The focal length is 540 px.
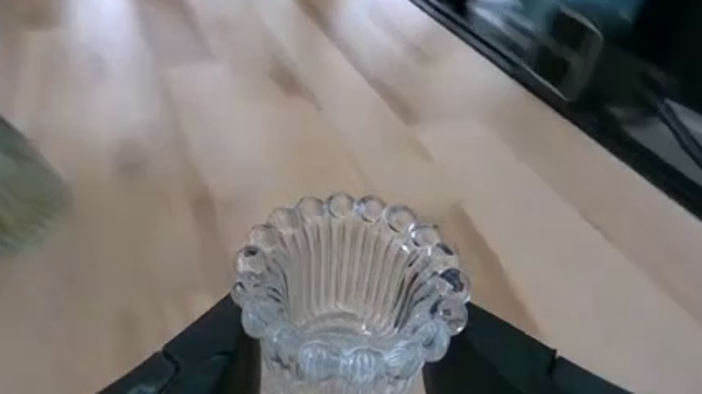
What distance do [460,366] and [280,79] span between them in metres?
0.398

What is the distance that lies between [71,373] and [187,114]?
0.747ft

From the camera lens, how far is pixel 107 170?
1.112 feet

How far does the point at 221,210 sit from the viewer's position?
31.9 centimetres

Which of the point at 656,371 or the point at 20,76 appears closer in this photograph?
the point at 656,371

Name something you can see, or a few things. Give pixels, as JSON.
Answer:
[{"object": "clear ribbed glass holder", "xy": [350, 330]}]

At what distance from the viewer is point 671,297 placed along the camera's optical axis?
302 millimetres

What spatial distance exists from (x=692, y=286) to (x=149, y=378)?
32.5cm

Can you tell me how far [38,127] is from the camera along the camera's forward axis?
1.199 feet

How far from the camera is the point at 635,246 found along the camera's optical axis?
332mm

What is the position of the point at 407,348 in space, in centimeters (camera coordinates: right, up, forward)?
(1.0, -2.7, 9.5)

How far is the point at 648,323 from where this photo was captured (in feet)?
0.933

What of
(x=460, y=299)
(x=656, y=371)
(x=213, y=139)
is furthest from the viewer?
(x=213, y=139)

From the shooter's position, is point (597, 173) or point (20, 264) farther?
point (597, 173)

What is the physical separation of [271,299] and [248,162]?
0.889ft

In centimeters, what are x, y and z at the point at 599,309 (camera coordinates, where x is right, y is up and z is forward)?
(12.7, -5.8, 28.8)

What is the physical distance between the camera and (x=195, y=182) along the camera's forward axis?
0.339 m

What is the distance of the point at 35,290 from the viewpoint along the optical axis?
255 mm
